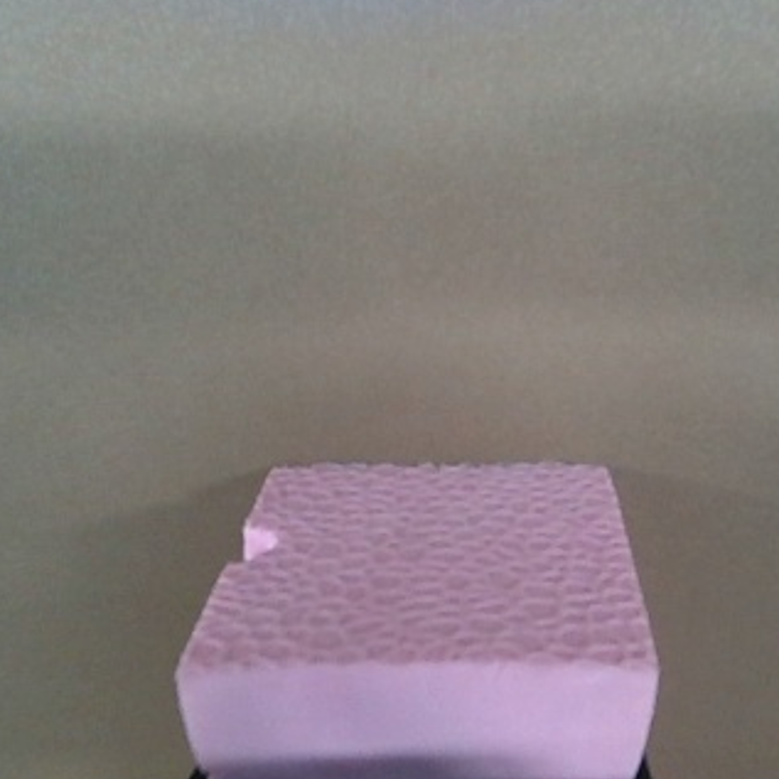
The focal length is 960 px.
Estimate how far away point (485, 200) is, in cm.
15.0
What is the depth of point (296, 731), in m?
0.121
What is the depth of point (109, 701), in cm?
18.6
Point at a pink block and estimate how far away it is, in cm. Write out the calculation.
Position in the image: (421, 672)
Edge pixels: (190, 734), (645, 734)
Size in pixels = 645 − 190 = 455 px
Real size ≈ 5.8 cm
Depth = focal length × real size ÷ size in pixels = 960 × 5.8 ÷ 455 = 12.2 cm
